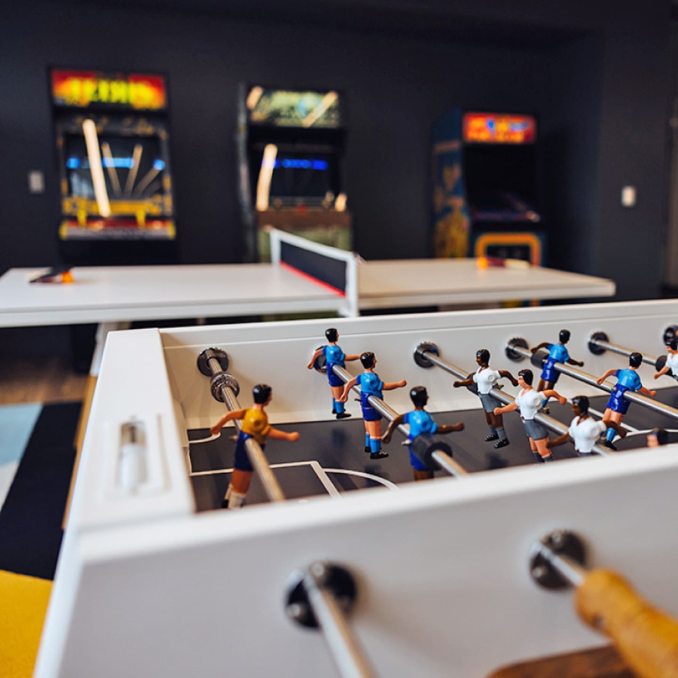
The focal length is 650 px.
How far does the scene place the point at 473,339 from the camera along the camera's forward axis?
4.17ft

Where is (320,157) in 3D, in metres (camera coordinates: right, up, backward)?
(-0.14, 1.31, -4.69)

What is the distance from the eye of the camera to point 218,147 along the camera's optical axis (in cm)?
478

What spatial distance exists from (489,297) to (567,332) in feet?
4.78

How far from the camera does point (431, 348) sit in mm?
1238

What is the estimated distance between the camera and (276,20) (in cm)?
470

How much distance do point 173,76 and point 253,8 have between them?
75 cm

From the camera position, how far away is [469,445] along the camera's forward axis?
41.5 inches

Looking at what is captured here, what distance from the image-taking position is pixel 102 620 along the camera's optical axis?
19.2 inches

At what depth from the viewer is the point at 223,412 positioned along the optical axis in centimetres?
118

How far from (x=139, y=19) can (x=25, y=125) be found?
1.07 meters

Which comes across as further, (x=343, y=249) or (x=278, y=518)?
(x=343, y=249)

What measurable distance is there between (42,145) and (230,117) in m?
1.31

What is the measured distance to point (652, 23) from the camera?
484 cm

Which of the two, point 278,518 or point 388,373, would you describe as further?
point 388,373

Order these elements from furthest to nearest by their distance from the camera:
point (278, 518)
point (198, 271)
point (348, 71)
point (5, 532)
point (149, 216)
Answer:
point (348, 71), point (149, 216), point (198, 271), point (5, 532), point (278, 518)

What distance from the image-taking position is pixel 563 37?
4.98 metres

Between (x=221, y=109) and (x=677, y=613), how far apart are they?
4.70 metres

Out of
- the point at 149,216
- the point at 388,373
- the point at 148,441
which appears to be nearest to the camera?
the point at 148,441

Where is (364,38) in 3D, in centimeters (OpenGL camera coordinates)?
(19, 231, -496)

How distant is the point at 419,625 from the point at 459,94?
5300 millimetres

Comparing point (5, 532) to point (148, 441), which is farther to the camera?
point (5, 532)

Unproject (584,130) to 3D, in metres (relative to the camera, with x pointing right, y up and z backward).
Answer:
(1.90, 1.62, -5.00)
